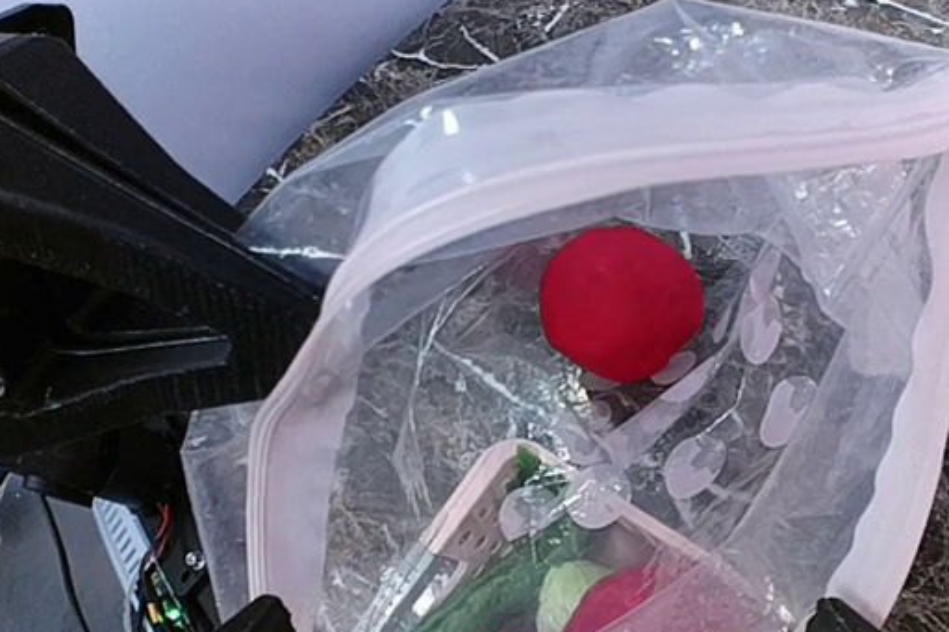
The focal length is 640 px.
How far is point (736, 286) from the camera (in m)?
0.333
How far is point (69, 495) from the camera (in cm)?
30.7
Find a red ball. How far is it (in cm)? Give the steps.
Position in the image: (621, 295)
Edge pixels: (563, 247), (672, 356)
Span in pixels = sqrt((672 - 563)^2 + (356 - 247)^2) = 154 px
Actual span: about 7.4 cm
Depth = focal length * actual span / span in pixels = 640 * 7.4 / 154 = 30.8 cm
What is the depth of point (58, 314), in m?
0.092
